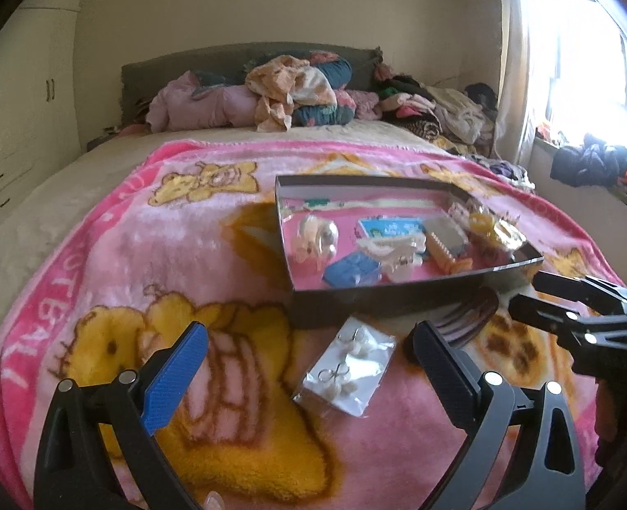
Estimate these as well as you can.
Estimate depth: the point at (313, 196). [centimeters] Roughly 35.8 centimeters.
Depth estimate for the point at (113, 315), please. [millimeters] Approximately 163 millimeters.
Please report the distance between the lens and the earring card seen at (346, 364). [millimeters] Depth: 143 millimeters.
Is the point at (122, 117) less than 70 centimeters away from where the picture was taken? No
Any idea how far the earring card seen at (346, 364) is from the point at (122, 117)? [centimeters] They're about 238.5 centimeters apart.
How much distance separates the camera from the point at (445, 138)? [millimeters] Looks like 1423 millimeters.
